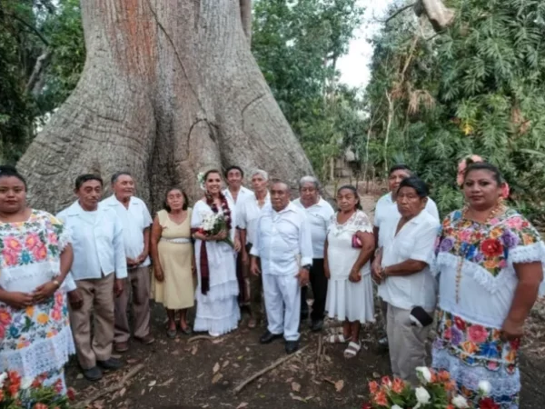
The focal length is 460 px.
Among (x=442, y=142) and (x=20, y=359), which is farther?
(x=442, y=142)

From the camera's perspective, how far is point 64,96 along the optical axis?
409 inches

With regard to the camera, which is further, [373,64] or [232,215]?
[373,64]

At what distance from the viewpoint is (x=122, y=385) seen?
369 cm

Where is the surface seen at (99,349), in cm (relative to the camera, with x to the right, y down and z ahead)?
(-150, 125, 392)

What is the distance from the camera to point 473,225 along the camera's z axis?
2.59m

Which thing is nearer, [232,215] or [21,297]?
[21,297]

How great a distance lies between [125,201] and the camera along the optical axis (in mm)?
4159

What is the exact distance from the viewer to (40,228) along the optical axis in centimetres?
288

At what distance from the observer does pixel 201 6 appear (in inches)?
229

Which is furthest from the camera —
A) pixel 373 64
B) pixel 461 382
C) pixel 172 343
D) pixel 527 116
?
pixel 373 64

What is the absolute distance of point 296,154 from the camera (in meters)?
5.72

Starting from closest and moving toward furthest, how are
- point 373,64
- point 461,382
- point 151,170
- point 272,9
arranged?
1. point 461,382
2. point 151,170
3. point 272,9
4. point 373,64

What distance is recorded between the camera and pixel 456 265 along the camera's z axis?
2657mm

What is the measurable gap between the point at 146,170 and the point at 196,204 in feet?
4.24

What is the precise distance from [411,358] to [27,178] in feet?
13.3

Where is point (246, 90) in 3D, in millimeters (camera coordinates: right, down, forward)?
(-334, -1464, 5853)

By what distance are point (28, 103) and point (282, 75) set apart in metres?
6.22

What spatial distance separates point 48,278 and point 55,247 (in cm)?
21

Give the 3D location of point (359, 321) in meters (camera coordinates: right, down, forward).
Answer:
(0.75, 1.00, 3.94)

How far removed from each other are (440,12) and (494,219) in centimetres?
685

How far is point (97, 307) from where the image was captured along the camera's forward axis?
3851 millimetres

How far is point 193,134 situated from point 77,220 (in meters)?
2.12
